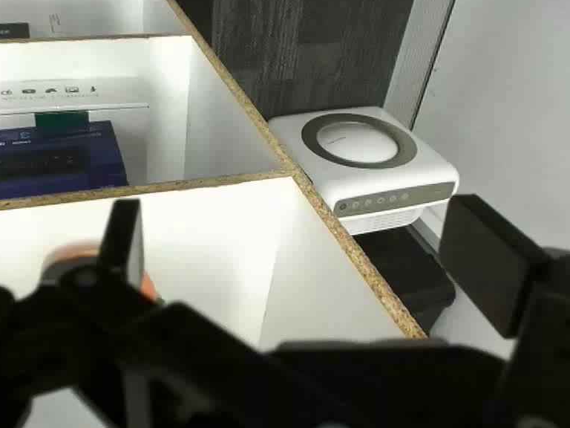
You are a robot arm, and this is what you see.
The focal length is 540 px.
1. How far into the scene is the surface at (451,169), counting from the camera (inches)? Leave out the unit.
51.2
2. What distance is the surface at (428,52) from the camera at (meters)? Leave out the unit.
1.439
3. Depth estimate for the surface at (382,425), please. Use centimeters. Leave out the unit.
8.1
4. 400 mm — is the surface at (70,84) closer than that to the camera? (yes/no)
no
